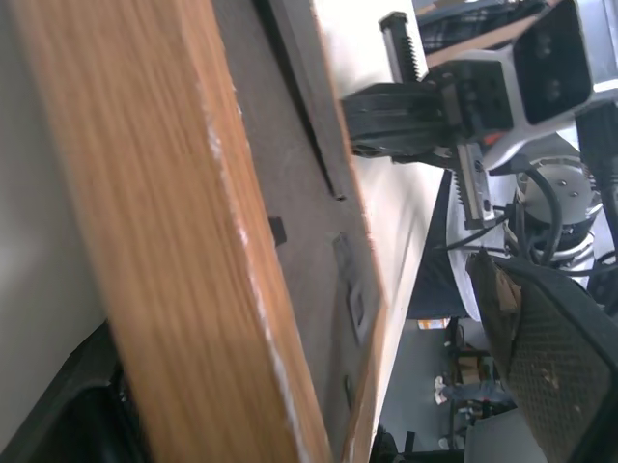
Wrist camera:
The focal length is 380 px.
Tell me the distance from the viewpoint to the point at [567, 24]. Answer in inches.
about 5.3 inches

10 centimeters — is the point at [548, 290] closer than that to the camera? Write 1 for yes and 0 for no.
1

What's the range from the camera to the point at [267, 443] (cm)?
about 5.2 centimeters

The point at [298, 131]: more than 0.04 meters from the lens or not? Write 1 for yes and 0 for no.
1

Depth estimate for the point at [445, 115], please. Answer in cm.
about 17.2 centimeters

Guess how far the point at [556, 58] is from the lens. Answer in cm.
about 14.5 centimeters

